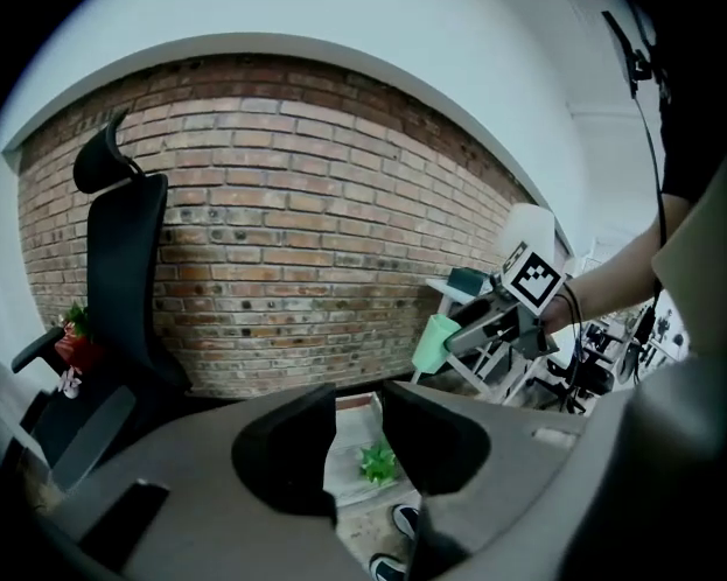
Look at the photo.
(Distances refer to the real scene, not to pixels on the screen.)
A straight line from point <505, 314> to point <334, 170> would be fifty-nine centimetres long.
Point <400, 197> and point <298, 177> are thirty-seven centimetres apart.
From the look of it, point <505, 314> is twenty centimetres from the camera.
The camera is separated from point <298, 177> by forty-eight centimetres.
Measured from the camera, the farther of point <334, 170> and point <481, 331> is point <334, 170>.
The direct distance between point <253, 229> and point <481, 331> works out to sixty-two centimetres.
